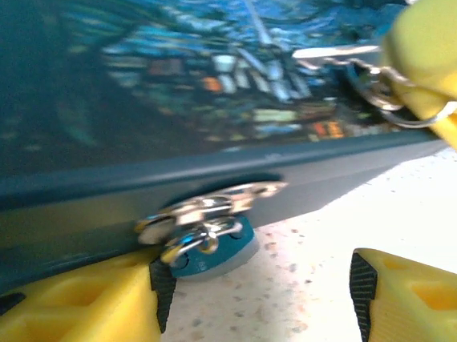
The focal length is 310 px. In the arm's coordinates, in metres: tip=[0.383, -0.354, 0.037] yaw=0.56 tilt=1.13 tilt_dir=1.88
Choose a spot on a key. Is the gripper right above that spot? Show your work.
Key: at (329, 54)
Spot straight below the gripper: (231, 278)
Gap right in the picture ≈ -0.012 m (as if seen from straight overhead; perspective puts the point's pixel right of the landing spot)
Gap up in the picture ≈ 0.029 m
Picture right, in the arm's axes = (cos(yaw), sin(yaw)) = (cos(0.56), sin(0.56)) = (0.847, 0.531)
Picture up, in the arm's axes = (-sin(yaw), cos(yaw)) = (-0.531, 0.847)
Move = gap right × picture right + gap up × picture up = -0.012 × (0.847, 0.531) + 0.029 × (-0.531, 0.847) = (-0.026, 0.018) m
Goal = tip + move = (0.383, -0.354) + (-0.026, 0.018) = (0.357, -0.336) m
Length of the move = √((-0.026)² + 0.018²) = 0.032 m
Lined up (within 0.02 m)? 0.032 ≥ 0.02, so no
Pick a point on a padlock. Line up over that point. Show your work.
Padlock: at (210, 247)
Spot straight below the gripper: (231, 278)
Gap right in the picture ≈ -0.020 m
Gap up in the picture ≈ -0.002 m
Picture right, in the arm's axes = (cos(yaw), sin(yaw)) = (cos(0.56), sin(0.56)) = (0.847, 0.531)
Picture up, in the arm's axes = (-sin(yaw), cos(yaw)) = (-0.531, 0.847)
Move = gap right × picture right + gap up × picture up = -0.020 × (0.847, 0.531) + (-0.002) × (-0.531, 0.847) = (-0.016, -0.012) m
Goal = tip + move = (0.383, -0.354) + (-0.016, -0.012) = (0.367, -0.366) m
Length of the move = √((-0.016)² + (-0.012)²) = 0.02000 m
Lined up already (within 0.02 m)? 0.02000 ≥ 0.02, so no
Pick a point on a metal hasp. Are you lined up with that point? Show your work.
Metal hasp: at (204, 210)
Spot straight below the gripper: (231, 278)
Gap right in the picture ≈ -0.027 m
Gap up in the picture ≈ 0.000 m
Picture right, in the arm's axes = (cos(yaw), sin(yaw)) = (cos(0.56), sin(0.56)) = (0.847, 0.531)
Picture up, in the arm's axes = (-sin(yaw), cos(yaw)) = (-0.531, 0.847)
Move = gap right × picture right + gap up × picture up = -0.027 × (0.847, 0.531) + 0.000 × (-0.531, 0.847) = (-0.023, -0.014) m
Goal = tip + move = (0.383, -0.354) + (-0.023, -0.014) = (0.360, -0.368) m
Length of the move = √((-0.023)² + (-0.014)²) = 0.027 m
Lined up (within 0.02 m)? 0.027 ≥ 0.02, so no
